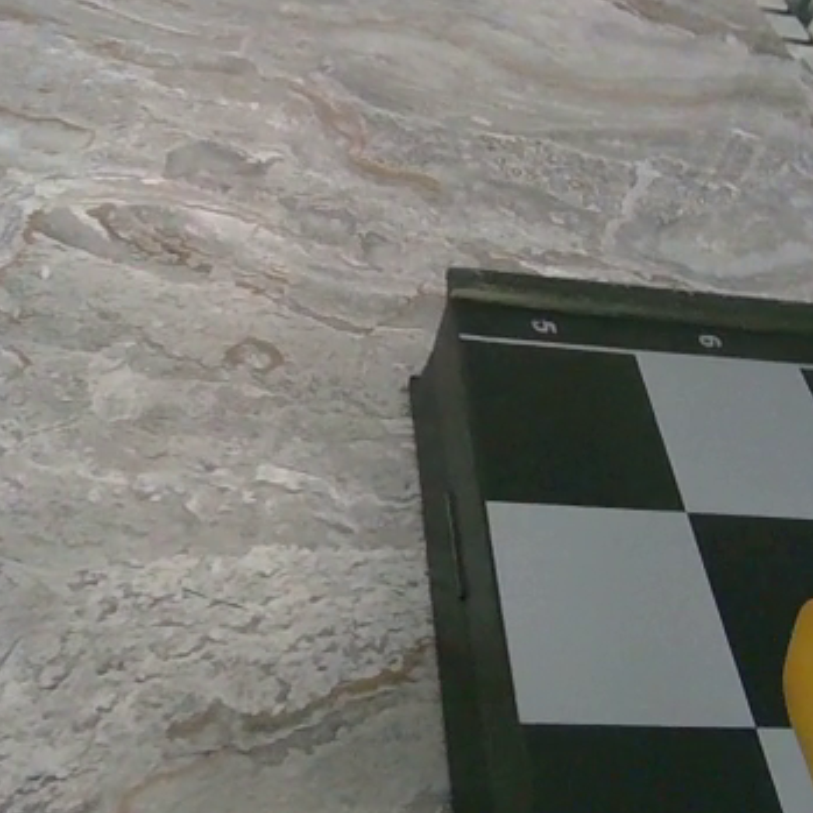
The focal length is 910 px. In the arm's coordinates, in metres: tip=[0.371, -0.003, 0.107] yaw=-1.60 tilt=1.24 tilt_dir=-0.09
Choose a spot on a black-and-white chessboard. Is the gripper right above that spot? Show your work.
Black-and-white chessboard: at (704, 520)
Going straight down, the gripper lands: below the image
Gap right in the image ~ 0.078 m
Gap up in the image ~ 0.052 m
Image right, in the arm's axes = (cos(yaw), sin(yaw)) = (cos(-1.60), sin(-1.60)) = (-0.029, -1.000)
Image up, in the arm's axes = (-sin(yaw), cos(yaw)) = (1.000, -0.029)
Move = gap right * image right + gap up * image up = 0.078 * (-0.029, -1.000) + 0.052 * (1.000, -0.029) = (0.050, -0.080) m
New position = tip + move = (0.371, -0.003) + (0.050, -0.080) = (0.421, -0.083) m
Distance to move = sqrt(0.050**2 + (-0.080)**2) = 0.094 m
Lined up (within 0.02 m)? 0.094 >= 0.02, so no
